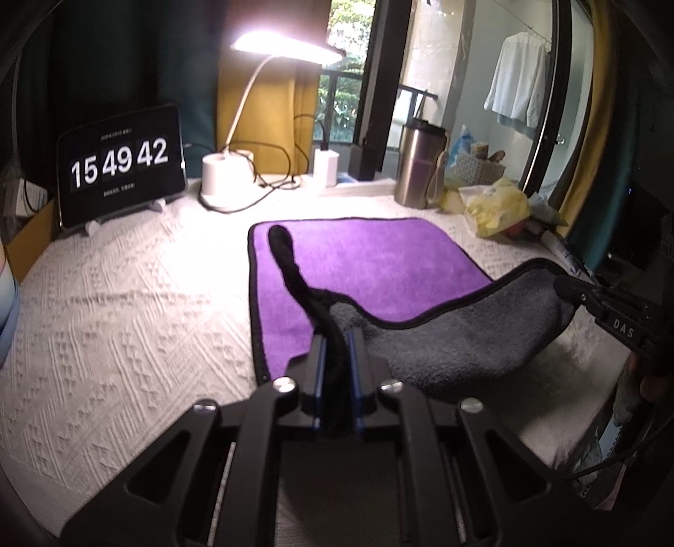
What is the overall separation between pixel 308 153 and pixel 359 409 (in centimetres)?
48.9

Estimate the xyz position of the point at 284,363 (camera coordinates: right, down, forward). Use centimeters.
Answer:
(-3.8, 7.0, 18.6)

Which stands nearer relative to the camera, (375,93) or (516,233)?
(516,233)

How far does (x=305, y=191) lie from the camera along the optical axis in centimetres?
45.3

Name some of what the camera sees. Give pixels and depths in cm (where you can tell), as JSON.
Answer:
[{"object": "white lamp", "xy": [230, 177], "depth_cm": 37.9}, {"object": "white tablecloth", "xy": [127, 303], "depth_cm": 19.9}, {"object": "glossy tablet clock", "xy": [122, 164]}]

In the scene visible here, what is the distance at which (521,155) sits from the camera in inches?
65.23

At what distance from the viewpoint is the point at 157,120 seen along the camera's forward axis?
1.029 feet

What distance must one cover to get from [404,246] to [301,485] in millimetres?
304

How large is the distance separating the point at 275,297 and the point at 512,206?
1.341 ft

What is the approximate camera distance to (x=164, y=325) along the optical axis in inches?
7.61

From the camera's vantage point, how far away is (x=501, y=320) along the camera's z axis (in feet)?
0.627

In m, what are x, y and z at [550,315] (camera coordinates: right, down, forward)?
(0.196, 0.040, 0.171)

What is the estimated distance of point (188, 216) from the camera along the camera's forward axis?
1.114 ft

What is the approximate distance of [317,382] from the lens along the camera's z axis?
0.084 m

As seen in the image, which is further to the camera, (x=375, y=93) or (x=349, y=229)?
(x=375, y=93)

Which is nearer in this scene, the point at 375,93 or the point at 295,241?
the point at 295,241

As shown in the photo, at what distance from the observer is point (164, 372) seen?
0.159 metres

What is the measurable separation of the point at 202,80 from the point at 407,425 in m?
0.522
